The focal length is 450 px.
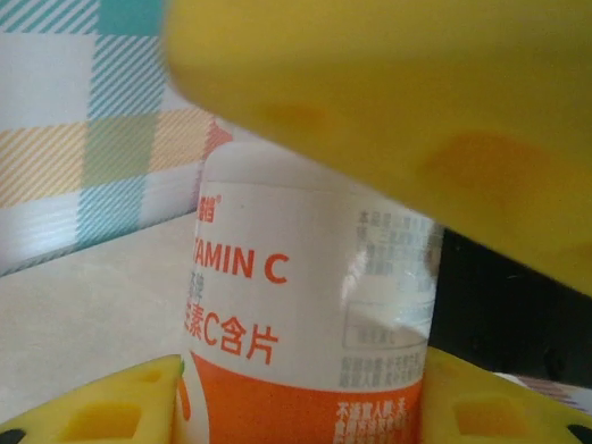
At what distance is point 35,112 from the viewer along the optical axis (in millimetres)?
391

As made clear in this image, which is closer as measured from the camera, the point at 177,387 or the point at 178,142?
the point at 177,387

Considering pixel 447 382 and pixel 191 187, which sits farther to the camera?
pixel 191 187

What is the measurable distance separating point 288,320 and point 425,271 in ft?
0.082

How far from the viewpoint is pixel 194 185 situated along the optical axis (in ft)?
2.092

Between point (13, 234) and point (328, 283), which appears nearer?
point (328, 283)

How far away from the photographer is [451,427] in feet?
0.229

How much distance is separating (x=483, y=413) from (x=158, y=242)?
547mm

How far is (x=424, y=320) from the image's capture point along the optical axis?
75 millimetres

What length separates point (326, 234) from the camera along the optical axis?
2.59 inches

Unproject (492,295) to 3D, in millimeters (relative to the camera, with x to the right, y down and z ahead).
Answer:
(50, 19, 115)

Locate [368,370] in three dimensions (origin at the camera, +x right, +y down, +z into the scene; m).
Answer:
(0.011, 0.022, 0.067)

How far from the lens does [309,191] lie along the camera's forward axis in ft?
0.216

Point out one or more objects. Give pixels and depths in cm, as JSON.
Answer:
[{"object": "orange-and-white plastic bottle", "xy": [307, 311], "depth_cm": 6.5}]

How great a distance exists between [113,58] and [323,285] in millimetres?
425

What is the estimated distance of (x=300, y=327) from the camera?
0.065m

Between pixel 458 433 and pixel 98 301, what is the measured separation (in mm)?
479

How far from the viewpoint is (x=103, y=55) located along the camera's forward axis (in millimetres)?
405
